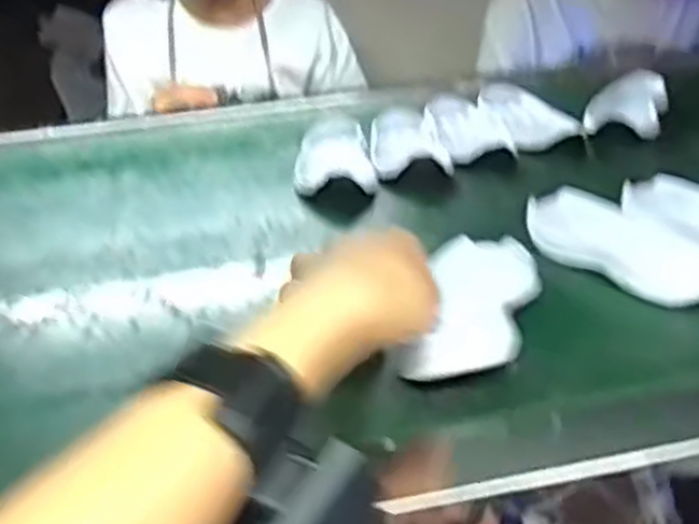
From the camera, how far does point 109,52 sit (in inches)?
56.49

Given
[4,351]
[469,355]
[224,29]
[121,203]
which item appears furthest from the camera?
[224,29]

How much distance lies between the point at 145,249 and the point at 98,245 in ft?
0.14

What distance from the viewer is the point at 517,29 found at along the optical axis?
61.20 inches

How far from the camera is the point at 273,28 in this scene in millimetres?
1462

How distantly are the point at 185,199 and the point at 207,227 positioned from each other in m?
0.07

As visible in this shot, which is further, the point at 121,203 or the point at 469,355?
the point at 121,203

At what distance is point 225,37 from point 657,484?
3.404 ft

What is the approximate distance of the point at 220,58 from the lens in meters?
1.43

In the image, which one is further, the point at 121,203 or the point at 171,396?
the point at 121,203

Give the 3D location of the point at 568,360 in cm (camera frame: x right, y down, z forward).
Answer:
(11.2, 5.1, 42.5)

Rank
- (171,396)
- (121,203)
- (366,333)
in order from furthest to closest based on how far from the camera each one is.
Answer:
(121,203) > (366,333) > (171,396)

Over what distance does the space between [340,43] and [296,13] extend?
0.10m

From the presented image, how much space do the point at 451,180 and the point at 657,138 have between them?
22.8 cm

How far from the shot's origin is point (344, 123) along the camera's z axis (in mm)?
788

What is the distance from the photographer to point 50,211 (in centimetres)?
72.6

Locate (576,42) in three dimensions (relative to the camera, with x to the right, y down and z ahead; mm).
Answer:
(436, -422, 1567)

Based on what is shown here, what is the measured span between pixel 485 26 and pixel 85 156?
3.388 feet

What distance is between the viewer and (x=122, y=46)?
142.5 cm

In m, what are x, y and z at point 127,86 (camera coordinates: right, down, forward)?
(-0.383, -0.304, 1.434)

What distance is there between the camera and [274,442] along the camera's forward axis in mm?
295

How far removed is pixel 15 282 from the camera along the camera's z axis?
23.49 inches

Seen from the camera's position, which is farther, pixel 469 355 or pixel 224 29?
pixel 224 29
